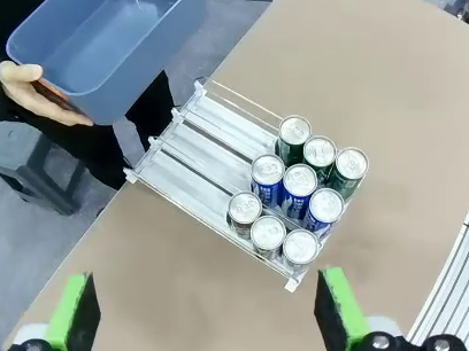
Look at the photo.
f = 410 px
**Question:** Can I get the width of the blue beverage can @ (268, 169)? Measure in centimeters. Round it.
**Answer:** 4 cm.

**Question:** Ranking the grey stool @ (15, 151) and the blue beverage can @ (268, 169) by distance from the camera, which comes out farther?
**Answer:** The grey stool.

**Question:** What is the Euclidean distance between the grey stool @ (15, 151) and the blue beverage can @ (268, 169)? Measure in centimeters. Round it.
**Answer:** 113 cm.

